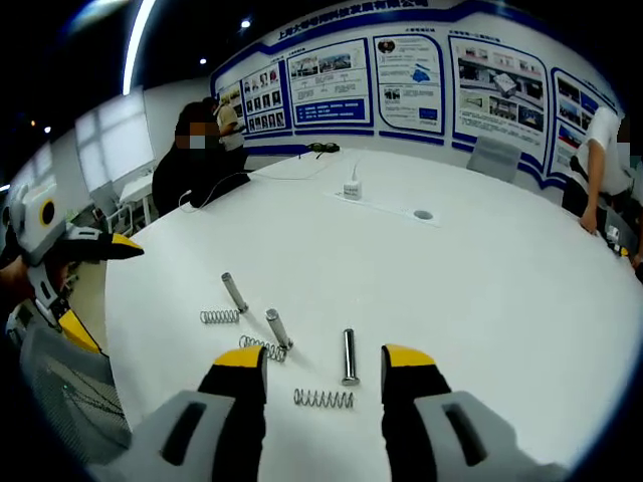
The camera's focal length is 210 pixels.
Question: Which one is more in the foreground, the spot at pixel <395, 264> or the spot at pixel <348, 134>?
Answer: The spot at pixel <395, 264> is the nearer one.

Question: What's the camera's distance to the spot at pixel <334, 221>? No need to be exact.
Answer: It's 0.4m away.

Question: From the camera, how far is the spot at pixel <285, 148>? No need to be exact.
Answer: I'd say 2.9m.

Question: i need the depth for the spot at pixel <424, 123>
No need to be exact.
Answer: 1.6m or so.

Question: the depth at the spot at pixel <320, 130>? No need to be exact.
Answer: The camera is 2.4m from the spot at pixel <320, 130>.

